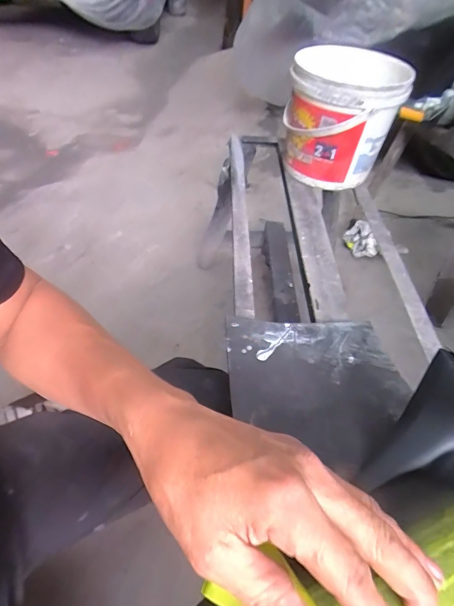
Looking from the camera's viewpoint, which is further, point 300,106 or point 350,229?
point 350,229

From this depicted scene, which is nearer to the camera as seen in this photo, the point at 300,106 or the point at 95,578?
the point at 95,578

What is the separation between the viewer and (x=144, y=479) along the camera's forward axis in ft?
0.677

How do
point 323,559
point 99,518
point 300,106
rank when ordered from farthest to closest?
point 300,106 > point 99,518 > point 323,559

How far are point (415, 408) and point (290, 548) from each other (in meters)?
0.189

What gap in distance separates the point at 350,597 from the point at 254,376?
25.6 centimetres

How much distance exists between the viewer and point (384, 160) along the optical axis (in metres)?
1.083

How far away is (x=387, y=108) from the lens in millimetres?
567

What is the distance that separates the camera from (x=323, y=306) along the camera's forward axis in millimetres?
503

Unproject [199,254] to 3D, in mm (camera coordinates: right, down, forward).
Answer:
(-81, -142, 1088)

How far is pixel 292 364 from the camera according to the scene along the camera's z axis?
0.436m

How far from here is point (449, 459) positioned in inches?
10.95

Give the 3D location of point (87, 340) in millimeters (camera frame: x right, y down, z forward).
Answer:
(-115, 31, 304)

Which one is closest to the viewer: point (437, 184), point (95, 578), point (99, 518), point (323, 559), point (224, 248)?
point (323, 559)

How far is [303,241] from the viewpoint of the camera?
0.594 metres

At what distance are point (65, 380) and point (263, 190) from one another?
3.890 feet

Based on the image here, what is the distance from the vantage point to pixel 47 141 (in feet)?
5.980

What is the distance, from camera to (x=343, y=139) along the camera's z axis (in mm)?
602

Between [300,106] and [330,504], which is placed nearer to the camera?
[330,504]

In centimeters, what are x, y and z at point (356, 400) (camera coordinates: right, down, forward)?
(14.0, 10.7, 40.0)

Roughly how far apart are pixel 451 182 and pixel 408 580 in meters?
1.554

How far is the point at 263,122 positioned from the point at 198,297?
1176 mm

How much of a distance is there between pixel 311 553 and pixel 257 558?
0.031 meters
